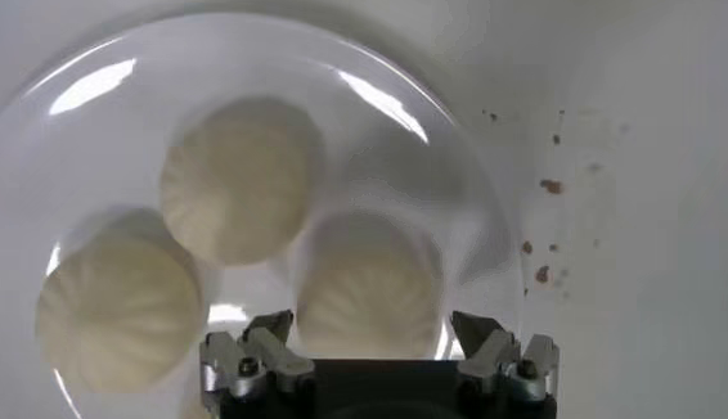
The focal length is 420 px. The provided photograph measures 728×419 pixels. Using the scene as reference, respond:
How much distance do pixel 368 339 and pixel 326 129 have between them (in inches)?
4.76

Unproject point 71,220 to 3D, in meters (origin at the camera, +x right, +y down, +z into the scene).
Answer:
(-0.161, 0.006, 0.225)

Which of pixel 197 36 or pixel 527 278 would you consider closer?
pixel 197 36

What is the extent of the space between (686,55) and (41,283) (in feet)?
1.35

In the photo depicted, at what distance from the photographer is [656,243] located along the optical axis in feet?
0.91

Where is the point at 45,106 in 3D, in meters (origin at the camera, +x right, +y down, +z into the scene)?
(-0.163, -0.053, 0.210)

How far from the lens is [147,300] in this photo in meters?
0.20

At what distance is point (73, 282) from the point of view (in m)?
0.20

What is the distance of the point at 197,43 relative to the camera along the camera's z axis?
0.717 feet

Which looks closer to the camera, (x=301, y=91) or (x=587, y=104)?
(x=301, y=91)

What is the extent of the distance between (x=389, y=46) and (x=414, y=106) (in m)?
0.05

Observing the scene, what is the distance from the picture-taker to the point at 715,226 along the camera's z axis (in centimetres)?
28.2

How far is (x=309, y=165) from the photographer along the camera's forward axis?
24.0cm

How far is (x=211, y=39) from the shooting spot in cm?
21.9

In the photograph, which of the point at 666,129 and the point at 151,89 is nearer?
the point at 151,89

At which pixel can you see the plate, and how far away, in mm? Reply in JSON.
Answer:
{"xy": [53, 149], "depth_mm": 216}

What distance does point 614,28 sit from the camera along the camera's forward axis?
0.889ft

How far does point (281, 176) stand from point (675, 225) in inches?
10.06
